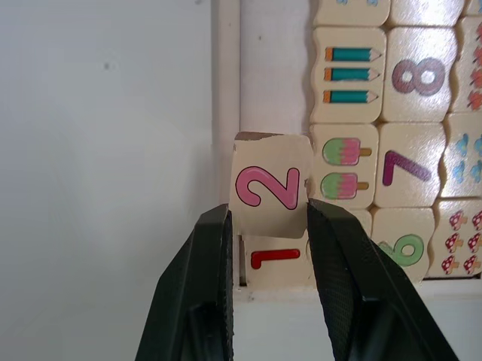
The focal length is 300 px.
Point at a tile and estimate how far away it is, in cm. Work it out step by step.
Location: (420, 54)
Edge pixels: (416, 121), (423, 28)
Size in pixels = sqrt((423 - 416)^2 + (121 - 28)^2) = 93 px
Real size ≈ 3.5 cm
Depth = focal length * real size / size in pixels = 300 * 3.5 / 93 = 11.3 cm
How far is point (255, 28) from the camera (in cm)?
11.1
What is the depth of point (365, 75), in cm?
11.4
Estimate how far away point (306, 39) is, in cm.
11.2
